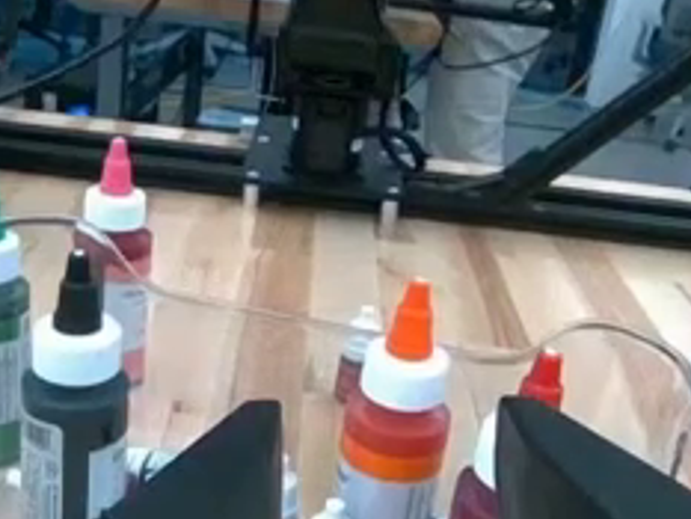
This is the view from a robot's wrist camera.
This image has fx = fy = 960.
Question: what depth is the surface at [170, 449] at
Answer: Estimated at 42 cm.

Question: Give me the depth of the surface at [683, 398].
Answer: Around 54 cm.

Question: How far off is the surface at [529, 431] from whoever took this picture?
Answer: The camera is 10 cm from the surface at [529, 431].

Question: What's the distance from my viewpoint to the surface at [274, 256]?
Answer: The surface at [274, 256] sits about 65 cm away.

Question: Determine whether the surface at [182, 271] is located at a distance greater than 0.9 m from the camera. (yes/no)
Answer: no

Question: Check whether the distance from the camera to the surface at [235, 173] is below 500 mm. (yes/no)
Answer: no

